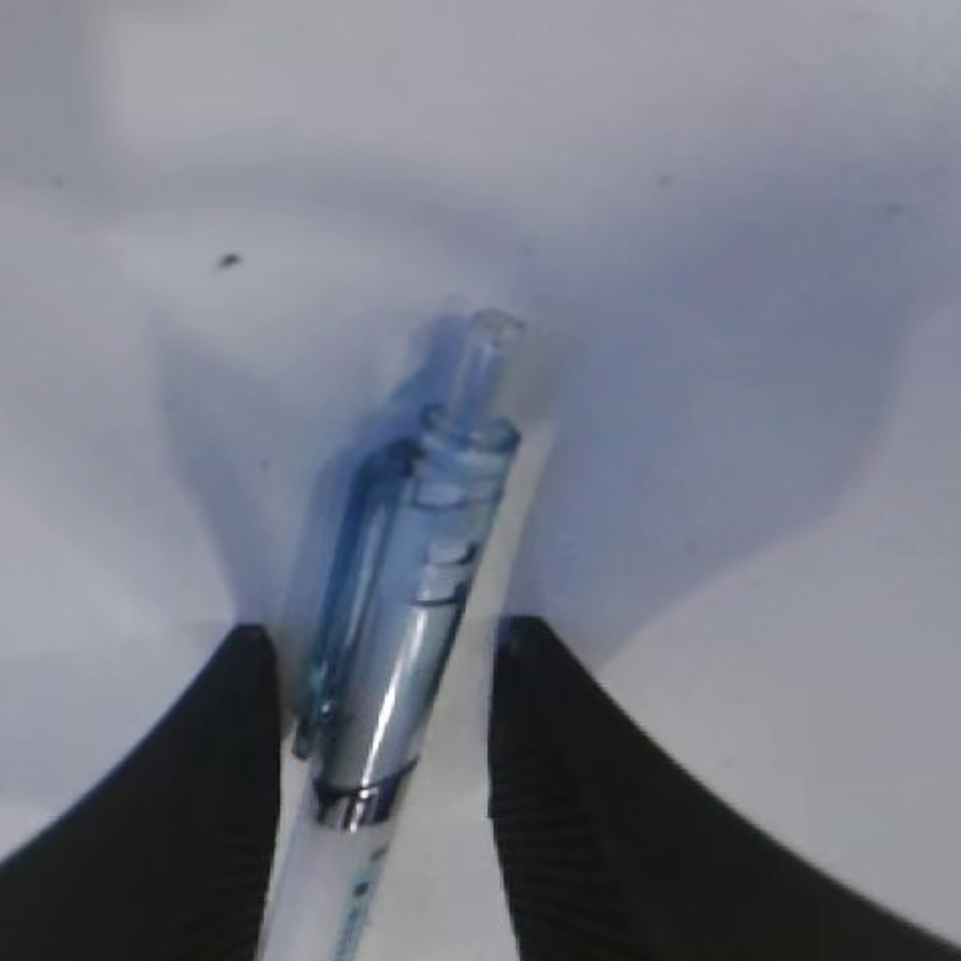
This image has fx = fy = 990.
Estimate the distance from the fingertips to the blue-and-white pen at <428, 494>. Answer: Approximately 3.0 centimeters.
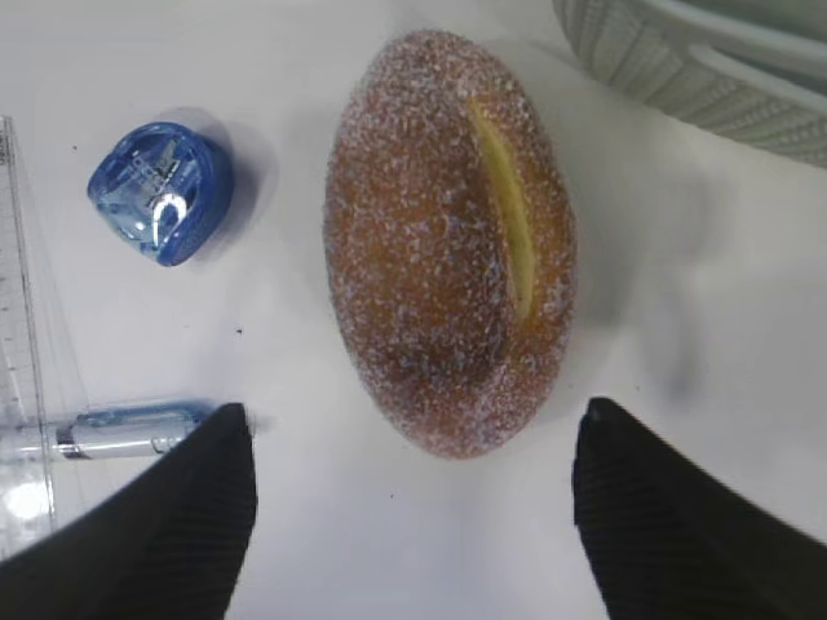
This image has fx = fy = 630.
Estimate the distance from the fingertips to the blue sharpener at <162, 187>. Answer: Approximately 11.7 centimeters.
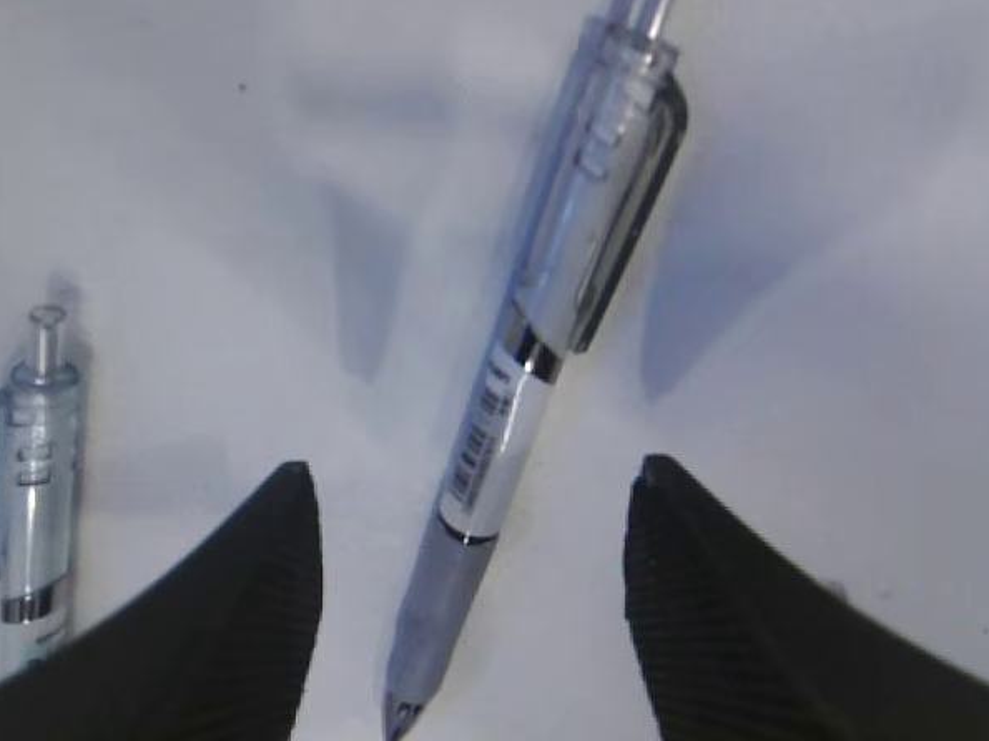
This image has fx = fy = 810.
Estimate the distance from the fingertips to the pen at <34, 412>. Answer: Approximately 7.5 centimeters.
